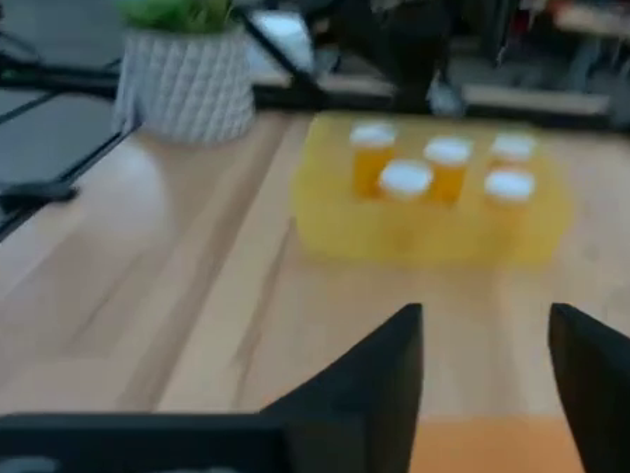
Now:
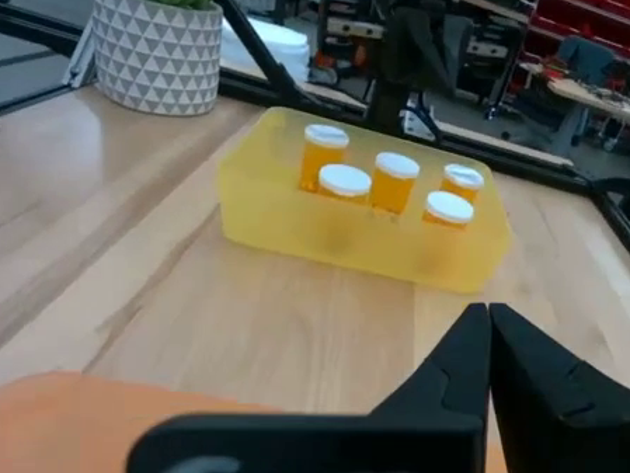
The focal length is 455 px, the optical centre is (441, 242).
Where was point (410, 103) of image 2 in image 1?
[436, 80]
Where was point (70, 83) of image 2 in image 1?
[121, 131]
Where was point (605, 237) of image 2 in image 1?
out of view
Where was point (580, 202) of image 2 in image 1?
[622, 147]
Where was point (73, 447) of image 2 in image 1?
out of view
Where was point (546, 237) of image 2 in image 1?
[599, 192]
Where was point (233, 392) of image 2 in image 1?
hidden
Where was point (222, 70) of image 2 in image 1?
[253, 86]
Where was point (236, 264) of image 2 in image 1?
[324, 280]
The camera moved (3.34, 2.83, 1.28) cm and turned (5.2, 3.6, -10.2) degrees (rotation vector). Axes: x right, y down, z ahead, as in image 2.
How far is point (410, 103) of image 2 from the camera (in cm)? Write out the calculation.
Match in image 1: (436, 80)
Lens distortion: small
With the camera's turn undone = (436, 80) rotated by (-5.2, -3.6, 10.2) degrees = (432, 124)
Disparity in x = 432 - 410 = 22 px
Pixels from centre = 432 - 441 = -9 px
Depth = (focal length · move right - pixels from centre · move ahead) / disparity = (455 · 3.34 - (-9) · 1.28) / 22 = (1519.7 - (-11.52)) / 22 = 1531.22 / 22 = 69.6 cm
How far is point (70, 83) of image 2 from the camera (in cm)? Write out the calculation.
Match in image 1: (121, 131)
Lens distortion: small
With the camera's turn undone = (121, 131) rotated by (-5.2, -3.6, 10.2) degrees = (107, 111)
Disparity in x = 107 - 70 = 37 px
Pixels from centre = 107 - 441 = -334 px
Depth = (focal length · move right - pixels from centre · move ahead) / disparity = (455 · 3.34 - (-334) · 1.28) / 37 = (1519.7 - (-427.52)) / 37 = 1947.22 / 37 = 52.6 cm
